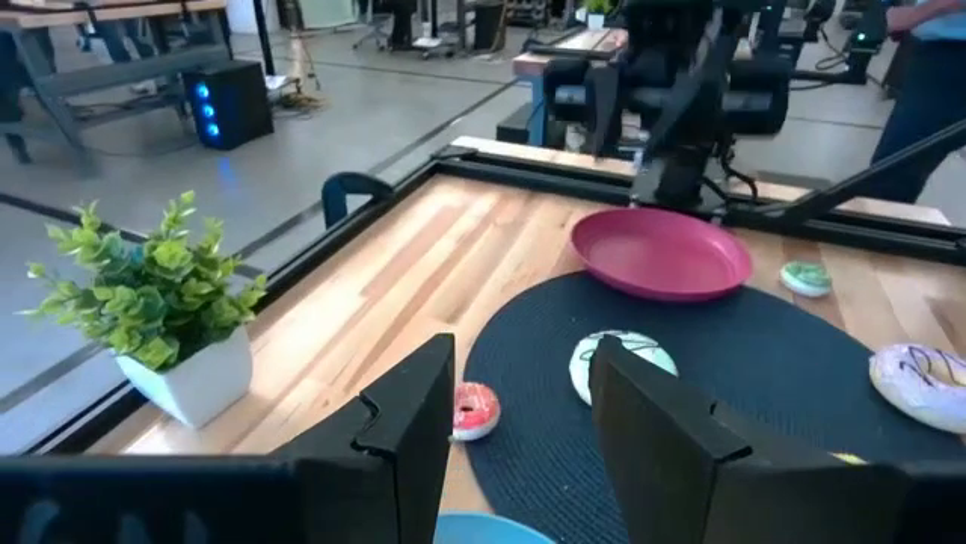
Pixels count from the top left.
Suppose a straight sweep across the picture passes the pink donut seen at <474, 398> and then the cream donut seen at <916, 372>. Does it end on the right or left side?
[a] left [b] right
b
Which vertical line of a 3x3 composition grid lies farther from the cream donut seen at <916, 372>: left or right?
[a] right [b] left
b
